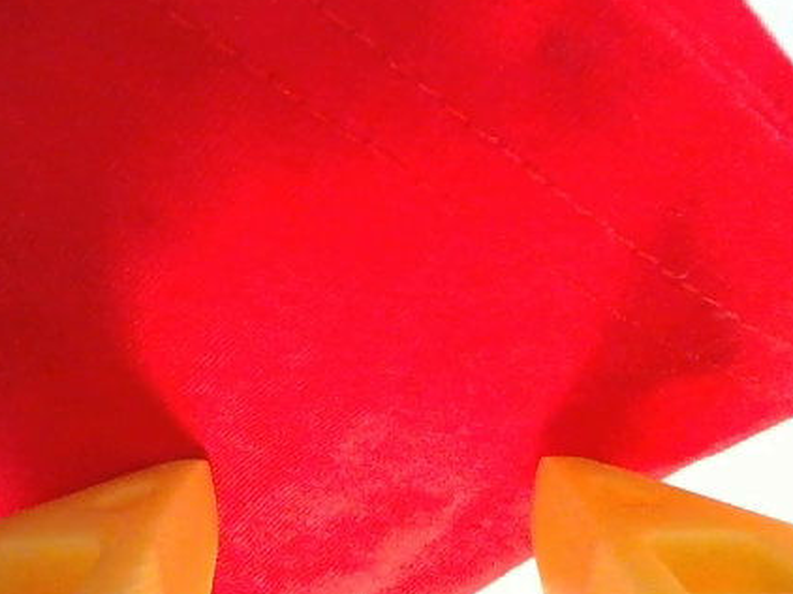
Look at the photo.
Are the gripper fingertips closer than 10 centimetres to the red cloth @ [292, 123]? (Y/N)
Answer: Y
